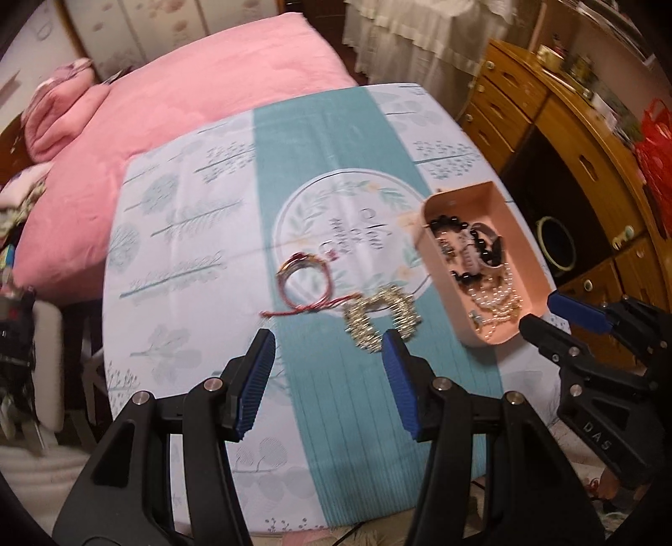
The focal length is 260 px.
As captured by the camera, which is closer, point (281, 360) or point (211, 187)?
point (281, 360)

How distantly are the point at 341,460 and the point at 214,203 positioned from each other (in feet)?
1.17

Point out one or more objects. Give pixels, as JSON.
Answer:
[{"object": "limp gold chain necklace", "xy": [380, 317]}]

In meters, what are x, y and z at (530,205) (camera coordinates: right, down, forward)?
(1.003, -0.302, 0.984)

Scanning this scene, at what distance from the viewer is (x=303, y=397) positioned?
0.777 ft

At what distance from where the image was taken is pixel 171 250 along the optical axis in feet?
1.01

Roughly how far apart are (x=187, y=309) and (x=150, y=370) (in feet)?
0.32

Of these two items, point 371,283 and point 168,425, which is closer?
point 168,425

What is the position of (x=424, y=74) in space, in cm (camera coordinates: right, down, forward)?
(45.2, -90.7, 92.6)

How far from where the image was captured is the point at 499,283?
0.878ft

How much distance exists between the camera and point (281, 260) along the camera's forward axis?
295 mm

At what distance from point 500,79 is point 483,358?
992 mm

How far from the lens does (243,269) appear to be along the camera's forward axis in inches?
11.53

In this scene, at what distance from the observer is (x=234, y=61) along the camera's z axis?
804 millimetres

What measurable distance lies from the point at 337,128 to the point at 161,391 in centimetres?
45.6

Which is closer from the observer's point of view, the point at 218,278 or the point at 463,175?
the point at 218,278

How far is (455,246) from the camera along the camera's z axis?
29.0cm

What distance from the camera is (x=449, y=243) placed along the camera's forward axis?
11.03 inches
